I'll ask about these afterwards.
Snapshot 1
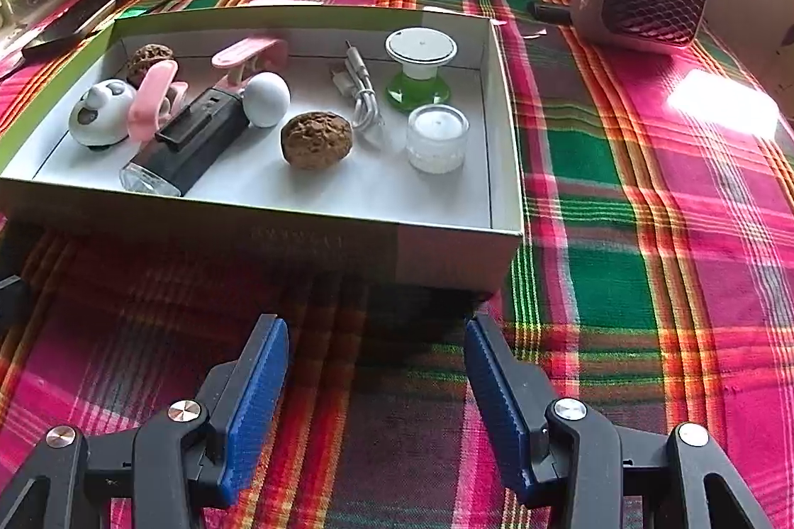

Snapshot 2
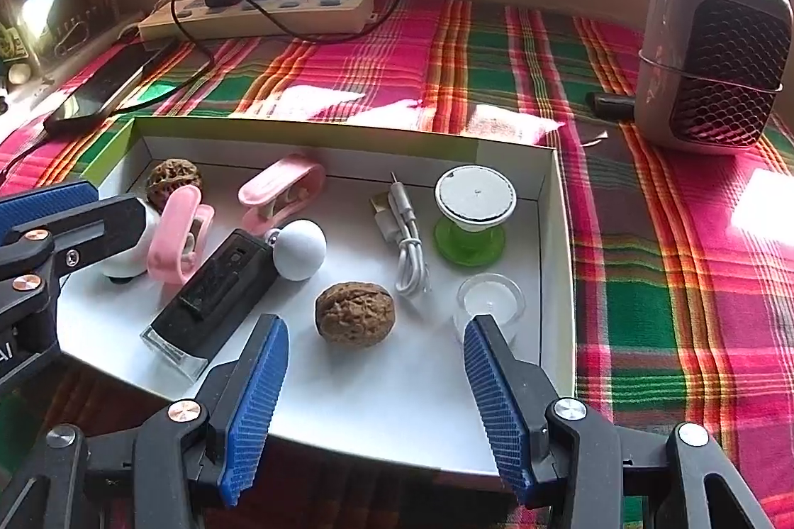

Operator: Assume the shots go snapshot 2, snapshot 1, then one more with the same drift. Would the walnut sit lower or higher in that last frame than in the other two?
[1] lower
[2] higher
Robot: [2] higher
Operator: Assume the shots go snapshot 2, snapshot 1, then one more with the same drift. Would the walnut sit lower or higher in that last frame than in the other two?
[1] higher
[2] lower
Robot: [1] higher
